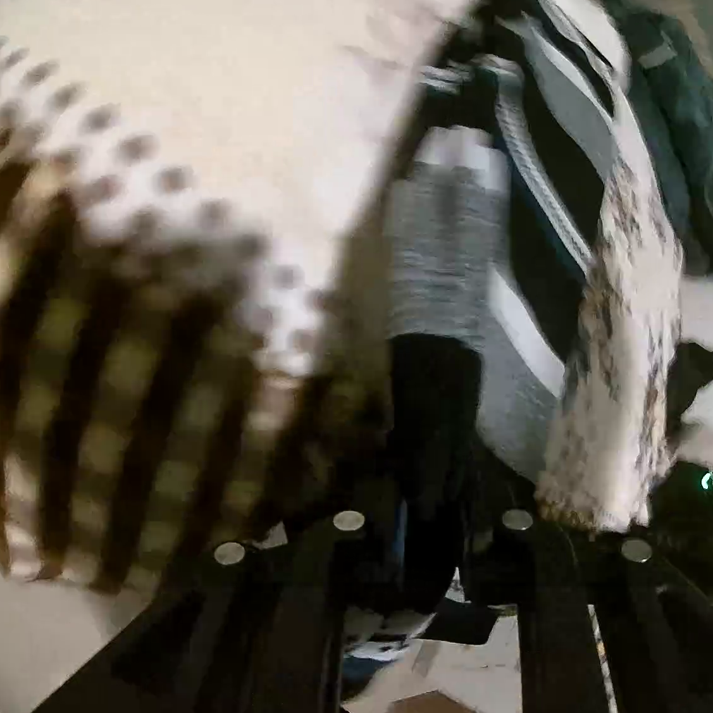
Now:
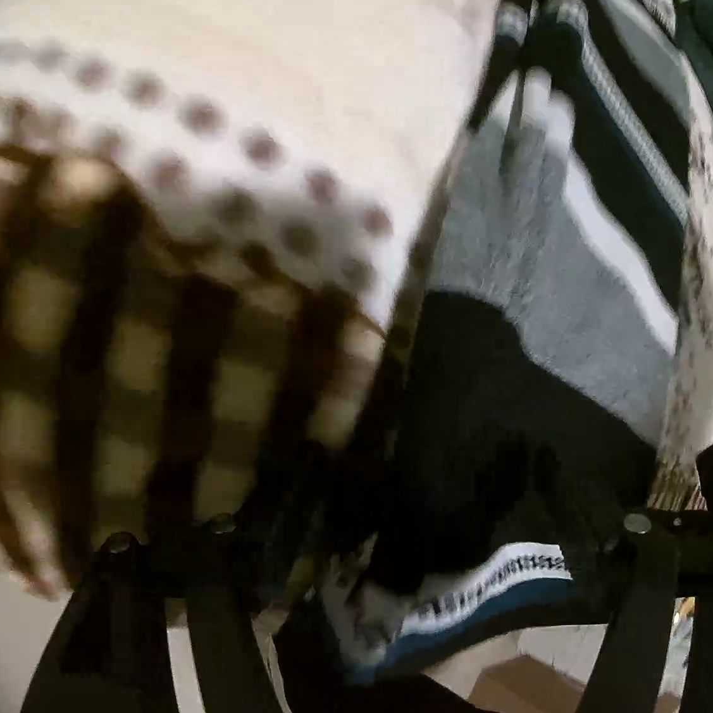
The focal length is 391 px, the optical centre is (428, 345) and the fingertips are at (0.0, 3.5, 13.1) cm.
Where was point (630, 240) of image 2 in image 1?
[524, 289]
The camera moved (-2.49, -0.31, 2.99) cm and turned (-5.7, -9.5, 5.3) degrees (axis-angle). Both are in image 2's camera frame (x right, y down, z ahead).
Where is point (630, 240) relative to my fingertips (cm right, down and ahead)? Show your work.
Match in image 1: (524, 289)
Lens distortion: too large to triangulate
Estimated depth ≈ 20.7 cm
Right of the camera ≈ 12.2 cm
Down from the camera ≈ -6.3 cm
Offset = (right, down, depth) - fingertips = (12.2, -6.3, 20.7) - (0.0, 3.5, 13.1) = (12.2, -9.8, 7.6) cm
If I closed now, would that point be between the fingertips? no
